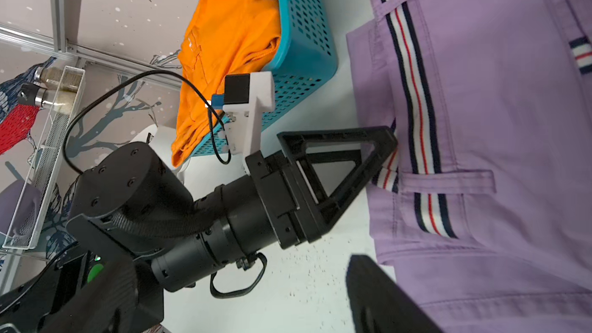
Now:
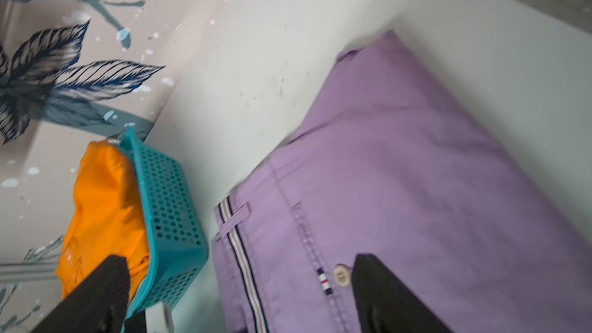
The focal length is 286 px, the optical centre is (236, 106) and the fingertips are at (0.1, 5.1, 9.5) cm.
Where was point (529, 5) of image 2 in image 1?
out of view
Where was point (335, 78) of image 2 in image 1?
out of view
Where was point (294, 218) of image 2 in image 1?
out of view
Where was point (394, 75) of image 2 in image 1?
out of view
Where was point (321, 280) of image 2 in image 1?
[576, 55]
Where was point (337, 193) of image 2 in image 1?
out of view
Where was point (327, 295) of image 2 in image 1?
[586, 74]
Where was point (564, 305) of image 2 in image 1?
out of view
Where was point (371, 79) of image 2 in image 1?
out of view
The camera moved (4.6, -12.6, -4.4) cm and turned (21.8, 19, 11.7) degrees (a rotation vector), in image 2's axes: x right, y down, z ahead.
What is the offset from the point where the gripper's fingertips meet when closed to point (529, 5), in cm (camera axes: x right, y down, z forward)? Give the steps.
In image 1: out of view, so can't triangulate
Depth ≈ 20.6 cm
Right of the camera ≈ 21.2 cm
Down from the camera ≈ -6.8 cm
From the fingertips = (right, down, depth) - fingertips = (21.2, -6.8, 20.6) - (0.1, 5.1, 9.5) = (21.1, -11.9, 11.1) cm
Between the fingers? no
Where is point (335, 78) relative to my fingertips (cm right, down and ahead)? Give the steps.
In image 1: out of view, so can't triangulate
Depth ≈ 29.5 cm
Right of the camera ≈ 10.2 cm
Down from the camera ≈ -2.7 cm
From the fingertips = (right, down, depth) - fingertips = (10.2, -2.7, 29.5) - (0.1, 5.1, 9.5) = (10.1, -7.8, 20.0) cm
Between the fingers? no
